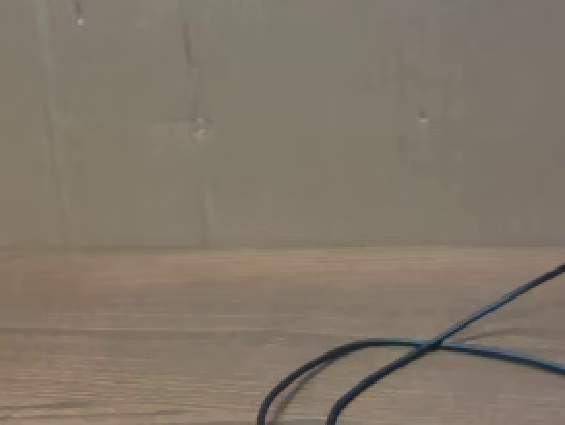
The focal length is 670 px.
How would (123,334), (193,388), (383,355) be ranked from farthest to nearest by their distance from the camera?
1. (123,334)
2. (383,355)
3. (193,388)

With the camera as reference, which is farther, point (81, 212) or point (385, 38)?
point (81, 212)

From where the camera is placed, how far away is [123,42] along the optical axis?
0.605 m

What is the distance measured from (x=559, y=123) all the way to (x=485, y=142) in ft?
0.181

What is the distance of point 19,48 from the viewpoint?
61.7 centimetres

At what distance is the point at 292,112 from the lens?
0.609 metres

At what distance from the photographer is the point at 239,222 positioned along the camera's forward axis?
64.8cm

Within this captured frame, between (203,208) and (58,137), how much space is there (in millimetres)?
159

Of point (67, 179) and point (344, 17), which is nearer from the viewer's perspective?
point (344, 17)

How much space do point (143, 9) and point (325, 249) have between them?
0.885ft

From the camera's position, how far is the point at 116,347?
0.490 metres

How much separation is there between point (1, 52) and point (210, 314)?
327 millimetres

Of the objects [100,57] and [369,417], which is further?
[100,57]

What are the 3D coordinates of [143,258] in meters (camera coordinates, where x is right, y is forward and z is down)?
(-0.136, 0.645, 0.044)

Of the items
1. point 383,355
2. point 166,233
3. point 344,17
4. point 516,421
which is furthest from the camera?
point 166,233

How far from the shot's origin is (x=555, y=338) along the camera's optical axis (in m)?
0.478

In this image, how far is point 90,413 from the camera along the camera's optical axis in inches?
16.25

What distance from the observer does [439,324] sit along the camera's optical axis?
1.645ft

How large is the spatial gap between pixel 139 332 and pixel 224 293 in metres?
0.086

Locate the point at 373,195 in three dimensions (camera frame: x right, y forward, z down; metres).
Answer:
(0.078, 0.624, -0.013)

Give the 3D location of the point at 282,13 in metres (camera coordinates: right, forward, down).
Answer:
(-0.003, 0.582, -0.164)

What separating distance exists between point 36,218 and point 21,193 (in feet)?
0.097

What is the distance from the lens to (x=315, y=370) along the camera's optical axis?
452 millimetres
